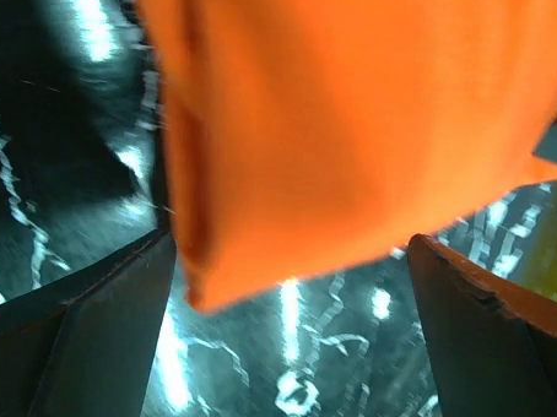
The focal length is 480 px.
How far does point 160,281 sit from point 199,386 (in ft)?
0.36

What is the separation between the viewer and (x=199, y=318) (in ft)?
0.67

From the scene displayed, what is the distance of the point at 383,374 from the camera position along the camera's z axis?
0.31 metres

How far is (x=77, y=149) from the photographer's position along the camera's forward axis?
0.472 feet

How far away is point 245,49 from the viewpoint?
0.437 feet

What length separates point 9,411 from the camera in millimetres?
68

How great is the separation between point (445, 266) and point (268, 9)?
83 mm

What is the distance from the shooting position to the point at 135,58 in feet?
0.45

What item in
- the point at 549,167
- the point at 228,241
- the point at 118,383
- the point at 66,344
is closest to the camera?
the point at 66,344

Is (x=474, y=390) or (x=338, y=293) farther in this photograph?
(x=338, y=293)

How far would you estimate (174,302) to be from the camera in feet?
0.63

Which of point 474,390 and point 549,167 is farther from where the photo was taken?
point 549,167

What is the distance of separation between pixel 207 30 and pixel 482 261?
0.25 meters

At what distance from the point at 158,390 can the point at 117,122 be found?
126 millimetres

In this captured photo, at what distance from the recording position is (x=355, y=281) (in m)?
0.25

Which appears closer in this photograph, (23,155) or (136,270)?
(136,270)

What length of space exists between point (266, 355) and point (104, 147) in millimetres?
138

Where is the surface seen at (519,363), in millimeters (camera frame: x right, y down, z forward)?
(39, 25, 76)

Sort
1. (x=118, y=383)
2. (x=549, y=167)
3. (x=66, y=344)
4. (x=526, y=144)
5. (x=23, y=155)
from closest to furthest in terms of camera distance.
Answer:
(x=66, y=344), (x=118, y=383), (x=23, y=155), (x=526, y=144), (x=549, y=167)

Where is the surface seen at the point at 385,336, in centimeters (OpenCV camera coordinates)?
(6.5, 7.7, 29.1)

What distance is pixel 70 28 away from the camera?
127 mm

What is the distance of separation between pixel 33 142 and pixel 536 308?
133 millimetres

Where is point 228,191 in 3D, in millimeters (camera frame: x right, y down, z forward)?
(-16, -5, 151)
